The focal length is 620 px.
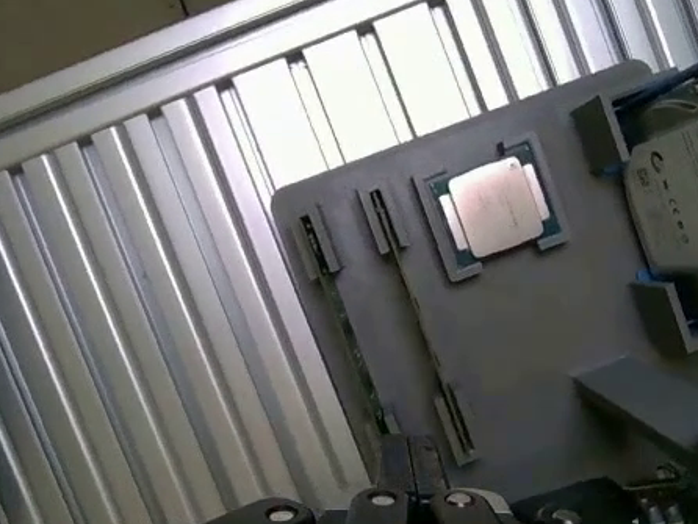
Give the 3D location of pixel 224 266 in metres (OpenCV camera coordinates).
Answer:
(-0.067, 0.003, 0.331)

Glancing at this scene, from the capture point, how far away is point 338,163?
32.9cm

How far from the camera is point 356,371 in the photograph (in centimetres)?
32.2

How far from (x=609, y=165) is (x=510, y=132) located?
5.2cm

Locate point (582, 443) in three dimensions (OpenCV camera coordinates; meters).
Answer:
(0.122, 0.095, 0.316)

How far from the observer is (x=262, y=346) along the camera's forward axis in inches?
12.94

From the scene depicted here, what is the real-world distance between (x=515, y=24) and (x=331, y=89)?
10.3 centimetres

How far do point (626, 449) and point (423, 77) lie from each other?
222 millimetres

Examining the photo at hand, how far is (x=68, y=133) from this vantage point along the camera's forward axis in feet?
1.084

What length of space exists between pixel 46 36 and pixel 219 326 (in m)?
1.128

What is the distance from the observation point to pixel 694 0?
12.67 inches

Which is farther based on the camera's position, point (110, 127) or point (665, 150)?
point (110, 127)

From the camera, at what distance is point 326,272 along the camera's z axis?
0.990ft

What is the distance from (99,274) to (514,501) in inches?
9.86

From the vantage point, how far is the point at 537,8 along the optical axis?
32.4cm

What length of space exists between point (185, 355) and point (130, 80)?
0.152 metres

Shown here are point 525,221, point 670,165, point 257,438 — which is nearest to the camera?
point 670,165

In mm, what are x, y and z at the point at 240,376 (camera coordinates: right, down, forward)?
(-58, 61, 329)

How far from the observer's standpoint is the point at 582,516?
102 mm

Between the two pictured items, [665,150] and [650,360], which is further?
[650,360]

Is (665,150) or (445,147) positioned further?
(445,147)

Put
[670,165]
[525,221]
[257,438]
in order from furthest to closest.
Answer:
[257,438], [525,221], [670,165]

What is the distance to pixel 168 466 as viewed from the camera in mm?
329
